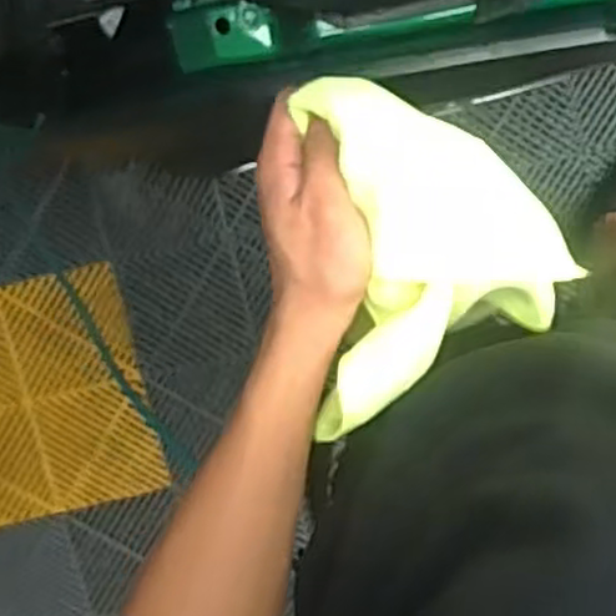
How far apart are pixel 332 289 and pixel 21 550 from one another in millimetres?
1313

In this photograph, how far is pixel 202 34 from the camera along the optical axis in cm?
69.0

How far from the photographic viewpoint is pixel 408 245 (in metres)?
0.48

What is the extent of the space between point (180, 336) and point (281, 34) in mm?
920

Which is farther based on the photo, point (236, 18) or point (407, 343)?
point (236, 18)

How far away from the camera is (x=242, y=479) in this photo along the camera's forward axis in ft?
1.53

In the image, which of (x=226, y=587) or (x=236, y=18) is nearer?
(x=226, y=587)

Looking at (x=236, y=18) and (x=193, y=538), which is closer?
(x=193, y=538)

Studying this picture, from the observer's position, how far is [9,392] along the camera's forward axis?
1578mm

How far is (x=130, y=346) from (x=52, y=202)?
0.27m

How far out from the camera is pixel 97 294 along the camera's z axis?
149.1cm

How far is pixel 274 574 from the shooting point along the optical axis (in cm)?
47.4

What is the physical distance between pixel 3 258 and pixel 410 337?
1230 mm

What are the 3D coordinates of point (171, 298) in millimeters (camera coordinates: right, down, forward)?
(-223, -18, 1523)

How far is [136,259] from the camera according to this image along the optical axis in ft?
4.91

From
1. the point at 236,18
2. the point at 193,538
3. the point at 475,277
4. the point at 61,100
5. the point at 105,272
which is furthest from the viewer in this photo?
the point at 105,272

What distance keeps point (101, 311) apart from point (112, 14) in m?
0.76

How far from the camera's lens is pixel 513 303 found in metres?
0.54

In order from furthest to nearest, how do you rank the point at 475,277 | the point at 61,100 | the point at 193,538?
the point at 61,100, the point at 475,277, the point at 193,538

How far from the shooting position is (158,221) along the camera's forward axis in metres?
1.48

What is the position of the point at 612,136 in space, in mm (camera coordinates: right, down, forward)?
(496, -279, 1385)

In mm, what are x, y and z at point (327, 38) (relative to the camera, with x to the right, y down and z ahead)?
(16, -212, 686)

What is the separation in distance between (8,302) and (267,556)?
3.921 feet
